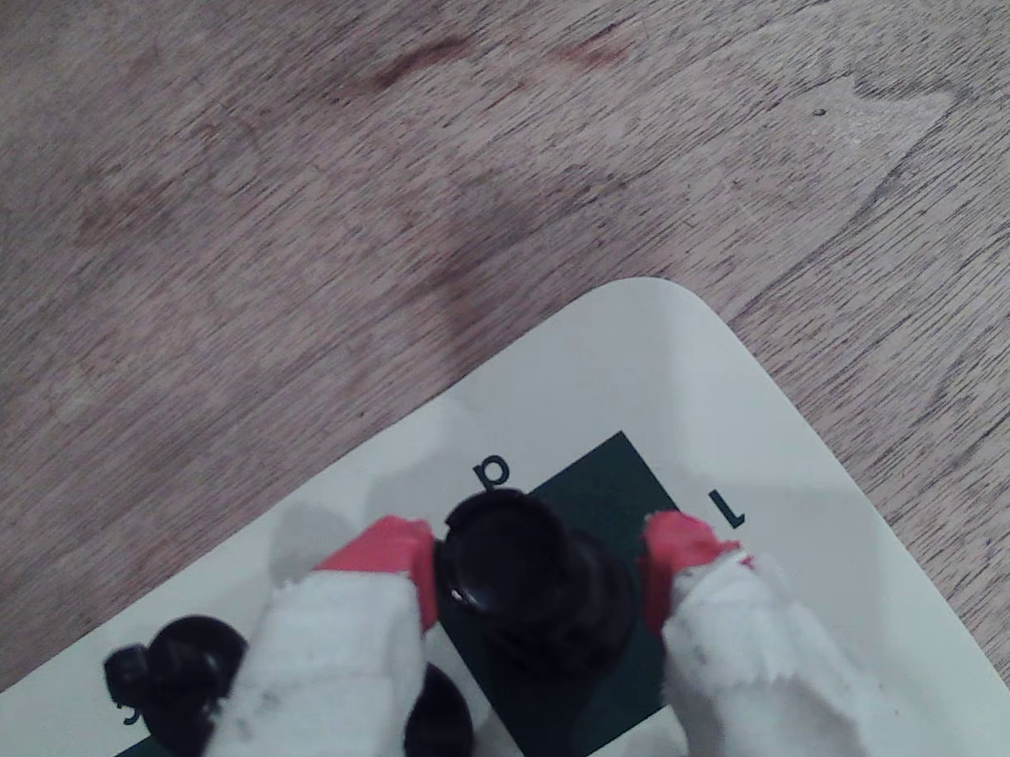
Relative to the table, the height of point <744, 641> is 42 millimeters.
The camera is 141 millimeters above the table.
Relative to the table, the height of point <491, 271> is 0 millimeters.
